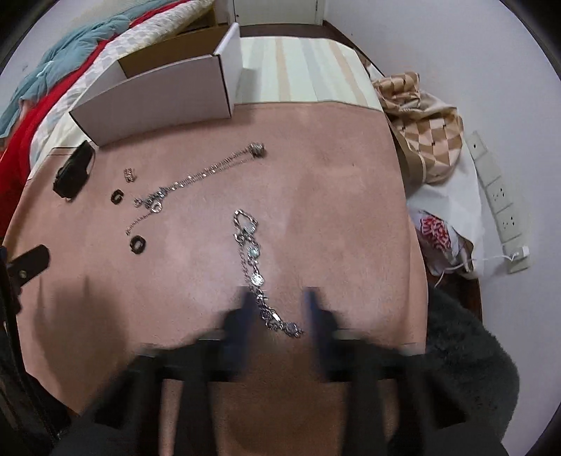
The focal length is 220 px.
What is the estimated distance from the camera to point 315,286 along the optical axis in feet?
0.423

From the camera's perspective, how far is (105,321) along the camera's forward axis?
4.58 inches

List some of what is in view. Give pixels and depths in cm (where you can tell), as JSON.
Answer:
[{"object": "pink cloth", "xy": [333, 196], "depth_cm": 15.0}, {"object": "wall power strip", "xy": [498, 200]}, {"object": "silver charm bracelet", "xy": [251, 253]}]

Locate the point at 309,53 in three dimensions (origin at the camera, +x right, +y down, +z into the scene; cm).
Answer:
(4.4, -27.1, 22.8)

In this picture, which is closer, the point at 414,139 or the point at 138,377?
the point at 138,377

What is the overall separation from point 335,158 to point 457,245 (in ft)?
1.581

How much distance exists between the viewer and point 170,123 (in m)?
0.177

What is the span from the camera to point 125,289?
0.126m

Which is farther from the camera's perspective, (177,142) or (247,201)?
(177,142)

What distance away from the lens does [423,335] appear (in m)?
0.126

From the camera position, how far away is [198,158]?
16.2 centimetres

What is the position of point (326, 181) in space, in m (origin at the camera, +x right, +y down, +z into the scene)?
(0.035, -0.042, 0.154)

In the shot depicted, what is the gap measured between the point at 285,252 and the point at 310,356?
2.63 inches

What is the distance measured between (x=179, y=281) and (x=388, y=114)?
2.317ft

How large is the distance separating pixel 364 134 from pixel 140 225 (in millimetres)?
208

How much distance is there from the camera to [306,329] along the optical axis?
120 mm

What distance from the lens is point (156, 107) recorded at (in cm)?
15.3
